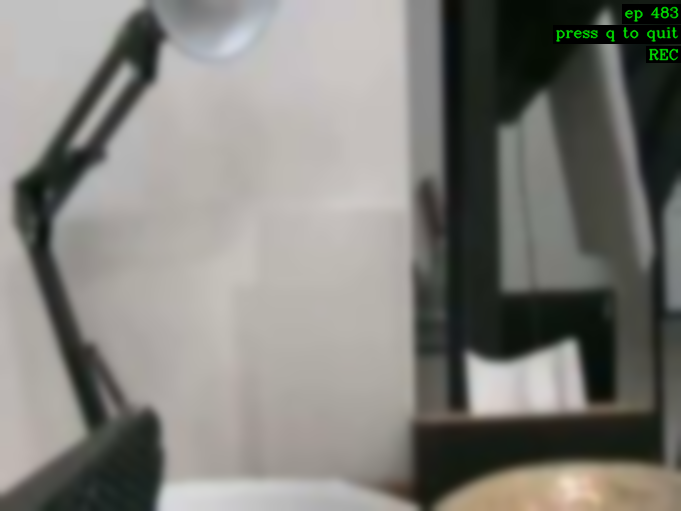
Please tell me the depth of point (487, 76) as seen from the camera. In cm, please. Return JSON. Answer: {"value_cm": 98.6}
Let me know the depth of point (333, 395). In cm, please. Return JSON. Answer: {"value_cm": 83.3}
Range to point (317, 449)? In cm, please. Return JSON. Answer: {"value_cm": 84.1}
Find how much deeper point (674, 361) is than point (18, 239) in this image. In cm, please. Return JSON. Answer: {"value_cm": 183.2}
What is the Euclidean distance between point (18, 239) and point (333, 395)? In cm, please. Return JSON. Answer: {"value_cm": 33.5}
